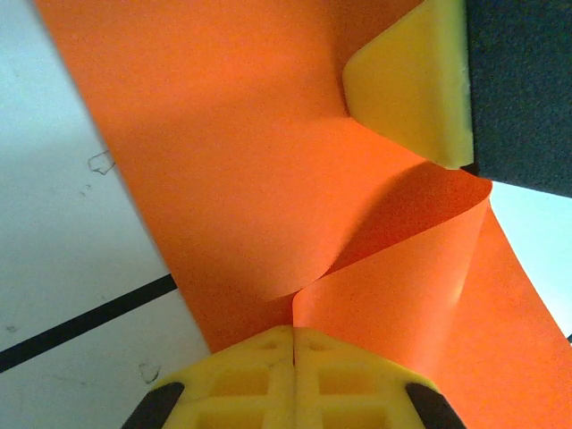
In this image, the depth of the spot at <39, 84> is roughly 7 cm.
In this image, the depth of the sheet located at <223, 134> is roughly 8 cm.
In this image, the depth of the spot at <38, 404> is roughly 7 cm.
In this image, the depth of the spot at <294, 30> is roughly 9 cm.
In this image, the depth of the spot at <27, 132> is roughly 7 cm.
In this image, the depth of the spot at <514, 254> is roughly 13 cm.
